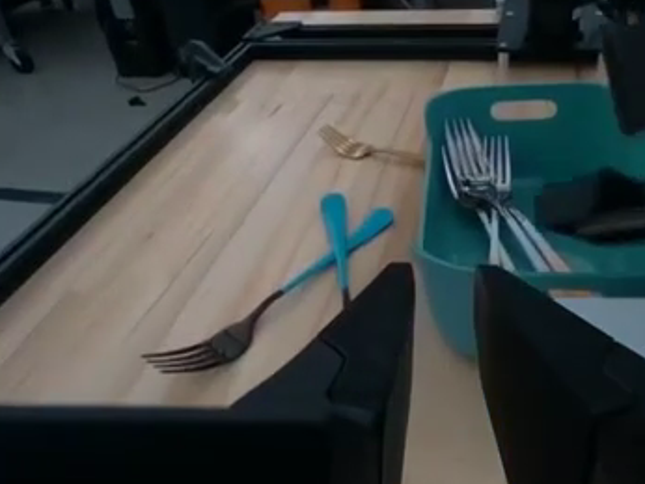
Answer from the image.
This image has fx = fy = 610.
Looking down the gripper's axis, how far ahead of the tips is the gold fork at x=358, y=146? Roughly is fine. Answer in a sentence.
Along the tool axis, the gold fork at x=358, y=146 sits beyond the tool tip by 43 cm.
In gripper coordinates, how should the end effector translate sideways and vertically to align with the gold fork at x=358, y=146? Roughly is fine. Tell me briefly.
Shift 5 cm to the left and 9 cm down.
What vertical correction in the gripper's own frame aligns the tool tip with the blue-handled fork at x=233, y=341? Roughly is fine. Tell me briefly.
The gripper should go 15 cm down.
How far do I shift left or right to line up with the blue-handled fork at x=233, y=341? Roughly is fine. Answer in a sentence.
To be in line with the blue-handled fork at x=233, y=341, the fingertips should slide 11 cm to the left.
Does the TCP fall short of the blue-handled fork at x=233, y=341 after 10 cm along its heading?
yep
